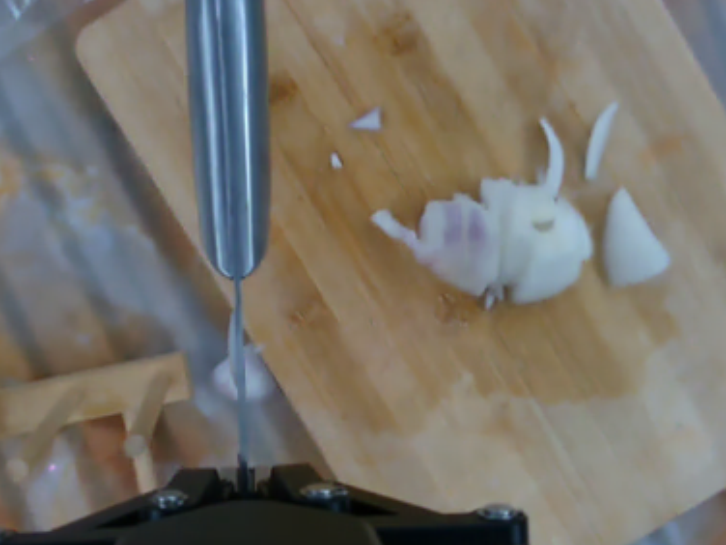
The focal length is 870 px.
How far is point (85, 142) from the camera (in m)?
0.42
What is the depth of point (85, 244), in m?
0.42
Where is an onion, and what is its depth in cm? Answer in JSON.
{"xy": [638, 258], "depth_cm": 39.5}
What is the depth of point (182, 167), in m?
0.40
